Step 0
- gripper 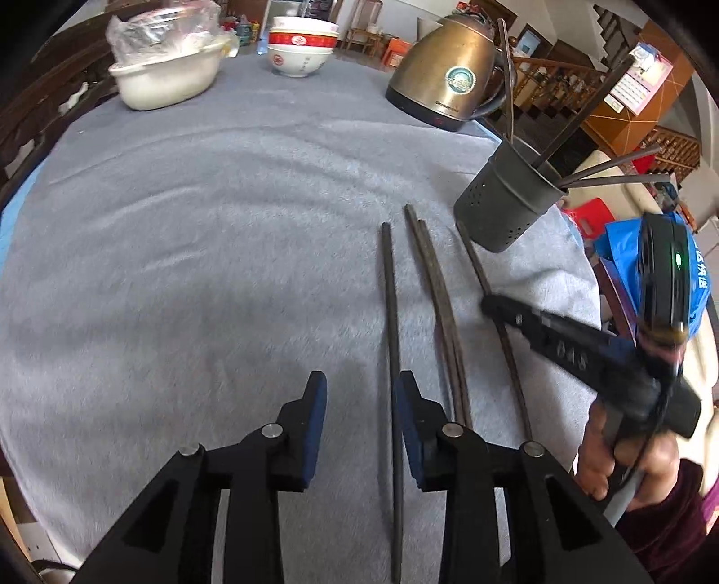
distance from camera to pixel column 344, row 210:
22 cm
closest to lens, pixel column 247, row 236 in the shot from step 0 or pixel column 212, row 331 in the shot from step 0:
pixel column 212, row 331 in the shot from step 0
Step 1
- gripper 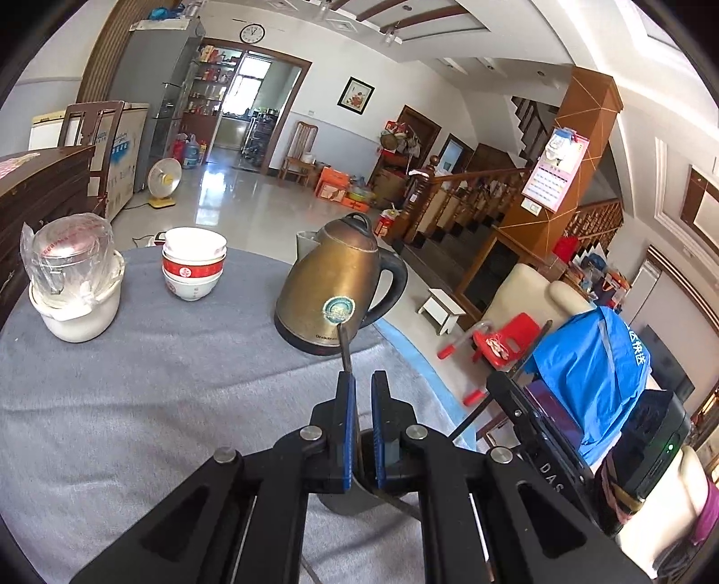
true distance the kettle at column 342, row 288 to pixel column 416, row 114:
520 cm
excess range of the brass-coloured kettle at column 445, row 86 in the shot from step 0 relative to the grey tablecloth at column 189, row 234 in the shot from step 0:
14 cm
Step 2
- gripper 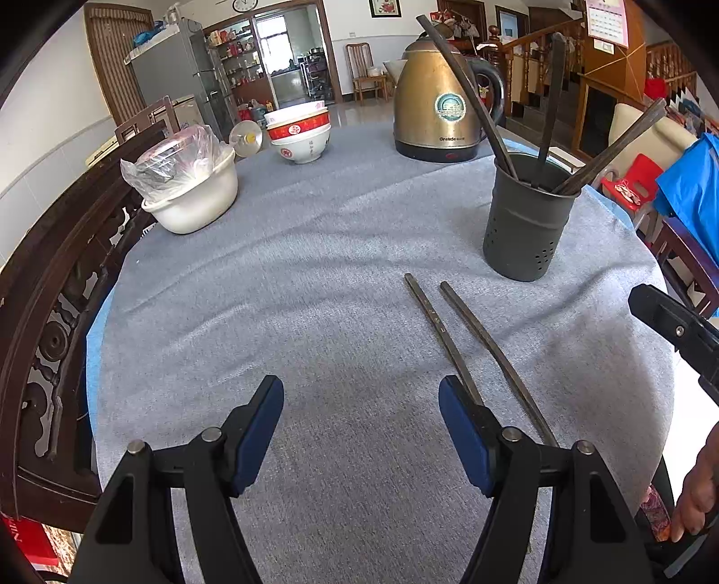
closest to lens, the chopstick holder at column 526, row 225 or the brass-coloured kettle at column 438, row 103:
the chopstick holder
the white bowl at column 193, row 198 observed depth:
33 cm
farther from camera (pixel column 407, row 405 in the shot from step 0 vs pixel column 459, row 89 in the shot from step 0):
pixel column 459, row 89 in the shot from step 0
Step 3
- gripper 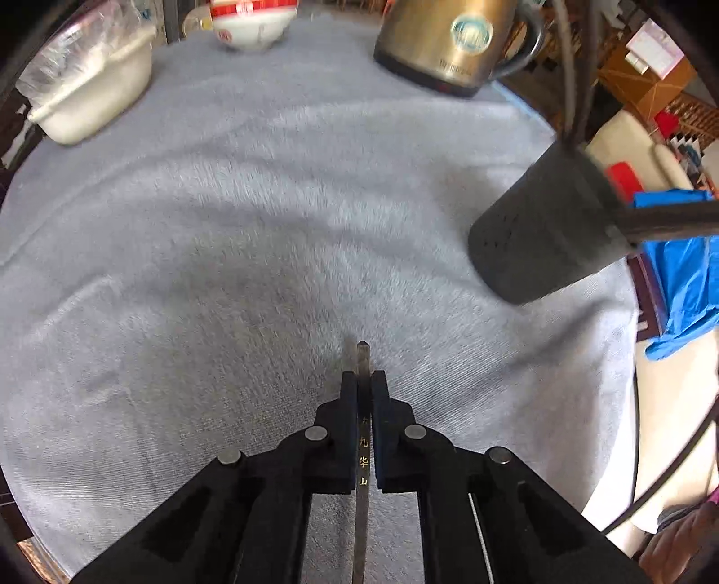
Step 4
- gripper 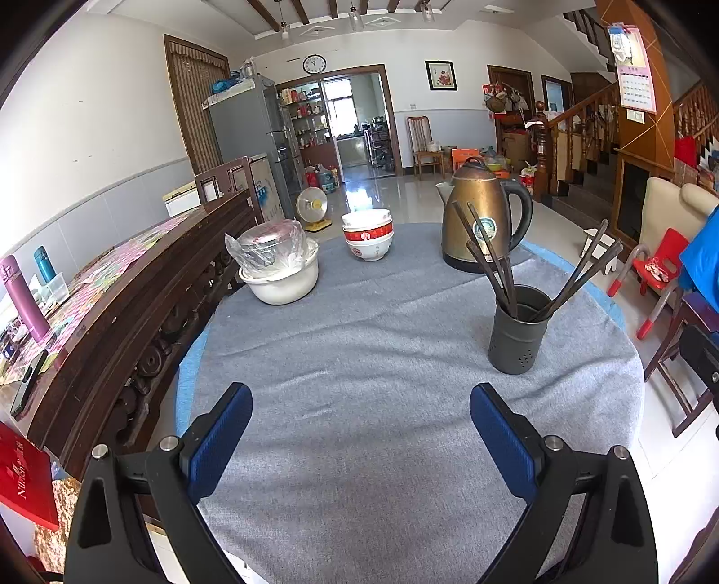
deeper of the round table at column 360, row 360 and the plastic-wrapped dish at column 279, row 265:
the plastic-wrapped dish
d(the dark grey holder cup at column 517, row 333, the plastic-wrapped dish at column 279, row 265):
42 cm
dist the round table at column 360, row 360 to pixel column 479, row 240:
33 cm
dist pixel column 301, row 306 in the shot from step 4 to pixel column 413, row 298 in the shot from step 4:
23 cm
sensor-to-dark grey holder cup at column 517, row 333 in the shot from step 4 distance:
29 cm
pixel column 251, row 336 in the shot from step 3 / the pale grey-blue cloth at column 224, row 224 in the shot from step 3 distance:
7 cm
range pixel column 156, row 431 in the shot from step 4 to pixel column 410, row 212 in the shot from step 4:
283 cm
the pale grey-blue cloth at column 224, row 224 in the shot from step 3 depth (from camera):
15 cm
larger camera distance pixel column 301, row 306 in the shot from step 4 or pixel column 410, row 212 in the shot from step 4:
pixel column 410, row 212 in the shot from step 4
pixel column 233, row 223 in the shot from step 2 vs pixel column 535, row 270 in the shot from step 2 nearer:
pixel column 535, row 270 in the shot from step 2
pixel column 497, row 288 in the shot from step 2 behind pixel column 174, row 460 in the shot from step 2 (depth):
17 cm
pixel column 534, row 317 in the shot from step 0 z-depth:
14 cm
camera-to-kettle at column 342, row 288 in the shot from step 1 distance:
41 cm
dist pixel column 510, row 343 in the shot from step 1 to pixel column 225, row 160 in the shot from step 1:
449 cm
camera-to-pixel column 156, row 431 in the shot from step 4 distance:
36 cm
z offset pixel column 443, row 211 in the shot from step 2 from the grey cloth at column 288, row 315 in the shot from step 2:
6 cm
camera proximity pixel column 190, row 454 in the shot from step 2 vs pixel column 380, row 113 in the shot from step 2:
pixel column 190, row 454 in the shot from step 2
